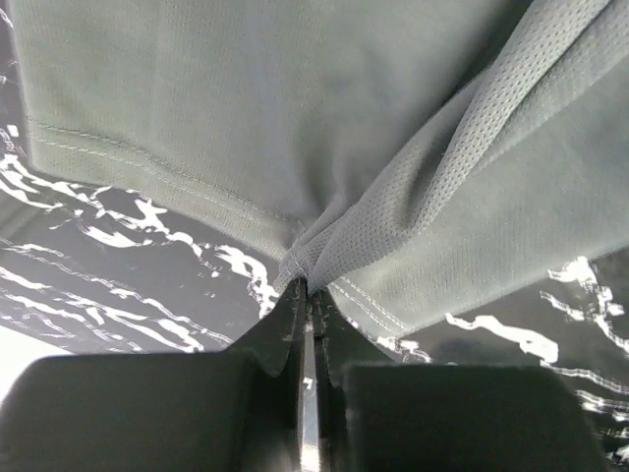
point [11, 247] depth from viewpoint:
23.4 cm.
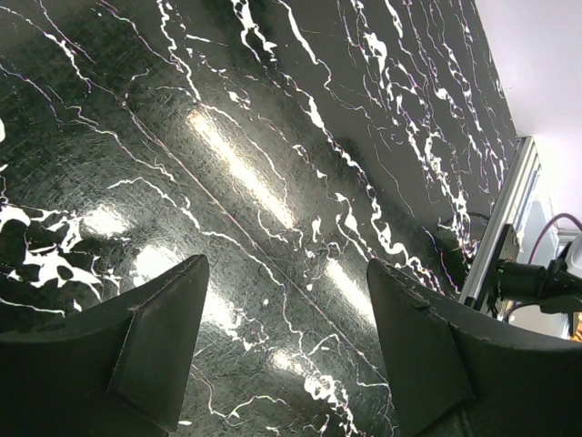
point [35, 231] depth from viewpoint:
19.0 cm.
